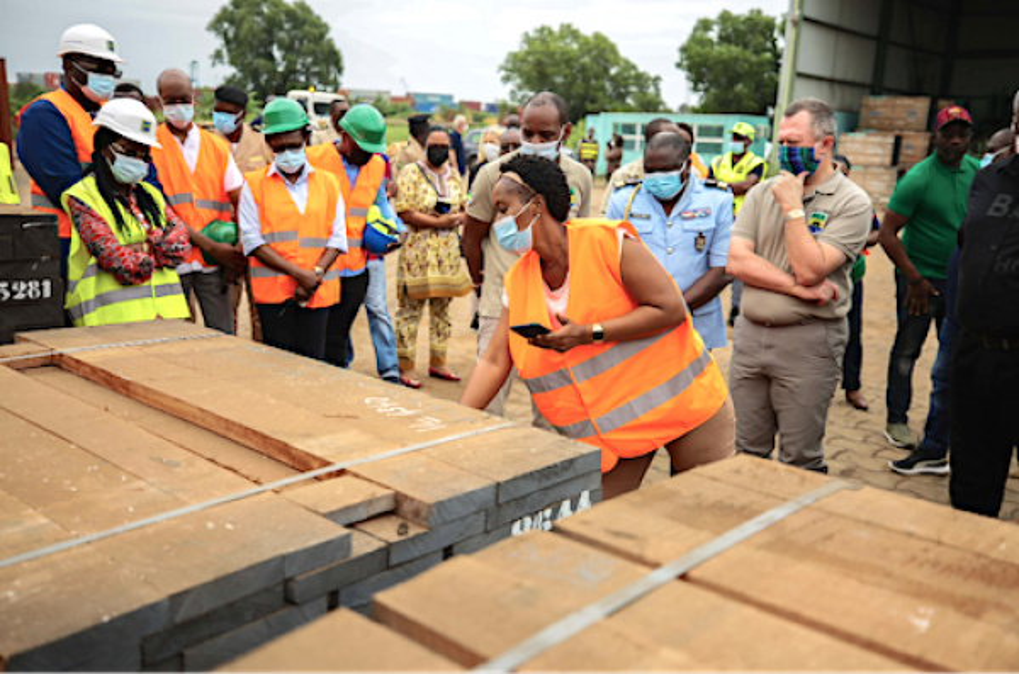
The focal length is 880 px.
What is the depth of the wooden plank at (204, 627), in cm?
155.8
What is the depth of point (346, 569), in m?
1.759
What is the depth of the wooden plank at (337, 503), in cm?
192.0
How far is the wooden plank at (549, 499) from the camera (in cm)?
221.1
